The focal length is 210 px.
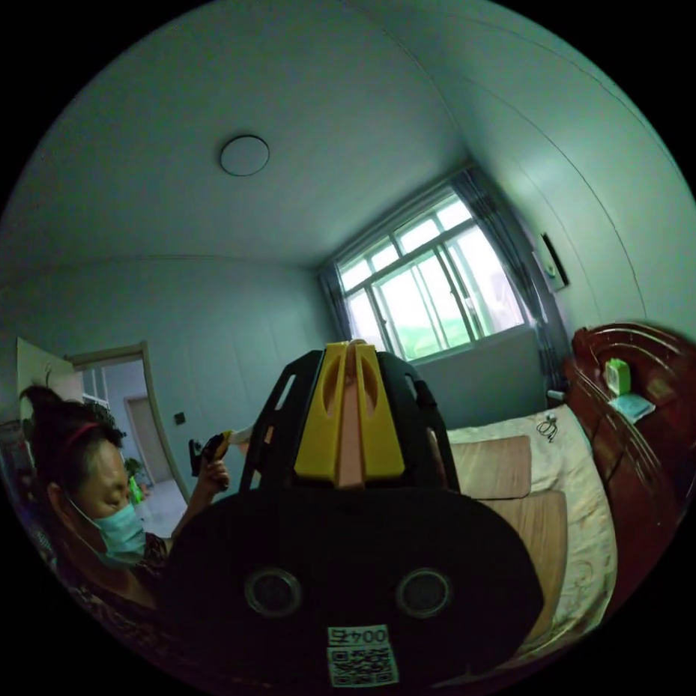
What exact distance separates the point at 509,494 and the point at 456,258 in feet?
7.728

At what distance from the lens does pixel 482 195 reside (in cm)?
159.8

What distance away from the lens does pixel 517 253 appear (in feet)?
4.982

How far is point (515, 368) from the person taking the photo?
1761mm

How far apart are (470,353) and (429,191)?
205.5cm

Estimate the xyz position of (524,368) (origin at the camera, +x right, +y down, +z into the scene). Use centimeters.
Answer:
(184.2, 20.1, 169.0)

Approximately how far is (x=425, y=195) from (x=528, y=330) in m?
2.006

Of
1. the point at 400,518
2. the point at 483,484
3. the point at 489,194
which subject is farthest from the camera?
the point at 489,194

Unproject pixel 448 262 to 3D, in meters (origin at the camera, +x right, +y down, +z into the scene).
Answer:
(1.197, -1.030, 2.208)

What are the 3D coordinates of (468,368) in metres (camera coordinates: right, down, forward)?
(1.376, 0.234, 2.130)

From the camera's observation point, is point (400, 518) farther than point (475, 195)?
No

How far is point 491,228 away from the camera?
5.396 feet

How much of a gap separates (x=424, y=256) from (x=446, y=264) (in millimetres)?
313

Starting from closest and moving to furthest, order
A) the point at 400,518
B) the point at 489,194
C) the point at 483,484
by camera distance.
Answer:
the point at 400,518 < the point at 483,484 < the point at 489,194

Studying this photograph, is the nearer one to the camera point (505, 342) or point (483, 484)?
point (483, 484)

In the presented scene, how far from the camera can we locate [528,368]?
166.2cm

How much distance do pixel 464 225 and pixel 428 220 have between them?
1.602 ft

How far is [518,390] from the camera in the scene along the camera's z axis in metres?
1.747

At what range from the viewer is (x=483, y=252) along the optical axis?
1.888m

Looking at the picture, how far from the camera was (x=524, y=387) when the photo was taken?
169.5 cm

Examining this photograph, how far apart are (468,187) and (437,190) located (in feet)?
1.364

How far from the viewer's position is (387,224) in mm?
2560
